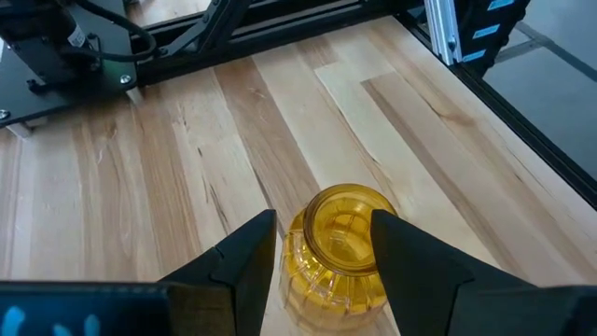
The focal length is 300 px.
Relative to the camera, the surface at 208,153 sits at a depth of 26.7 cm.
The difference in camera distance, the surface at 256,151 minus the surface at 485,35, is -17.6 cm.
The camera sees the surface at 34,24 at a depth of 24.0 cm.
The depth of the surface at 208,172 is 25.6 cm.
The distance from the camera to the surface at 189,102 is 30.1 cm.
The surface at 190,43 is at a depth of 30.8 cm.
